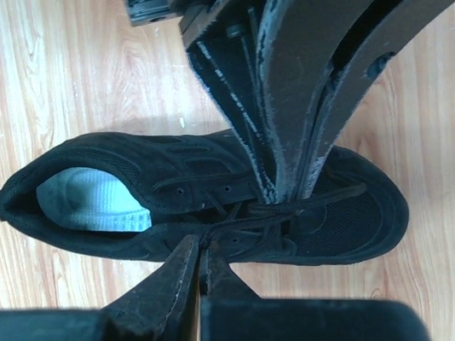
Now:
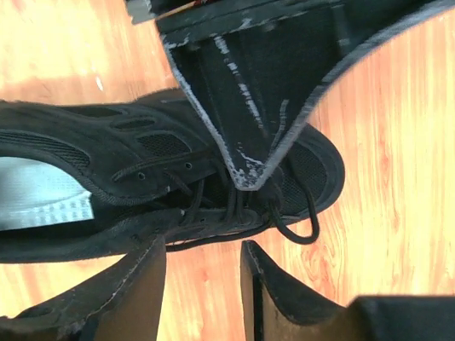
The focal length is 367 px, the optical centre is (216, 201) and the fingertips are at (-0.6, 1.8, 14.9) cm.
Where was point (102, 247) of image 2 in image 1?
[140, 248]
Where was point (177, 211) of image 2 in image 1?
[206, 226]
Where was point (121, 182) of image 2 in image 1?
[158, 193]
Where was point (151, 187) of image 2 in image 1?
[186, 202]
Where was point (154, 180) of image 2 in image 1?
[191, 196]
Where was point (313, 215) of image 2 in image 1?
[366, 257]
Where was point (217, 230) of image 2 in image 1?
[256, 255]
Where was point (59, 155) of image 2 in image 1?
[119, 168]
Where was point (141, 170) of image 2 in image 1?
[177, 184]
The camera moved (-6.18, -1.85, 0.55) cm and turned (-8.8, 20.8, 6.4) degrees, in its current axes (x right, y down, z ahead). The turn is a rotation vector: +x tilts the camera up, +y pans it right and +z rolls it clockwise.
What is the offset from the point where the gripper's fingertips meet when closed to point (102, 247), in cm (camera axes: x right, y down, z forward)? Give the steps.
In image 1: (140, 248)
Lens distortion: small
Without the rotation = (140, 248) rotated by (8.8, -20.8, -6.4) degrees = (-12, 211)
Shift in x = -12 − 102 = -114 px
Pixels from centre = -12 − 216 = -228 px
Depth = (focal length × move right − pixels from centre × move ahead) / shift = (367 × (-6.18) − (-228) × 0.55) / (-114) = (-2268.06 − (-125.4)) / (-114) = -2142.66 / (-114) = 18.8 cm
Right of the camera = (x − centre x) × depth / focal length = (102 − 216) × 18.8 / 367 = -5.8 cm
Down from the camera = (y − centre y) × depth / focal length = (247 − 201) × 18.8 / 367 = 2.4 cm
From the fingertips = (right, down, depth) − fingertips = (-5.8, 2.4, 18.8) − (-0.6, 1.8, 14.9) = (-5.2, 0.6, 3.9) cm
Would the fingertips close on that exact spot? no
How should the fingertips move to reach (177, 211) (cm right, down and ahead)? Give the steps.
In image 1: (206, 226)
Lens distortion: small
Without the rotation = (206, 226) rotated by (8.8, -20.8, -6.4) degrees = (65, 178)
Shift in x = 65 − 177 = -112 px
Pixels from centre = 65 − 216 = -151 px
Depth = (focal length × move right − pixels from centre × move ahead) / shift = (367 × (-6.18) − (-151) × 0.55) / (-112) = (-2268.06 − (-83.05)) / (-112) = -2185.01 / (-112) = 19.5 cm
Right of the camera = (x − centre x) × depth / focal length = (177 − 216) × 19.5 / 367 = -2.1 cm
Down from the camera = (y − centre y) × depth / focal length = (211 − 201) × 19.5 / 367 = 0.5 cm
From the fingertips = (right, down, depth) − fingertips = (-2.1, 0.5, 19.5) − (-0.6, 1.8, 14.9) = (-1.5, -1.3, 4.6) cm
Would the fingertips close on that exact spot? no
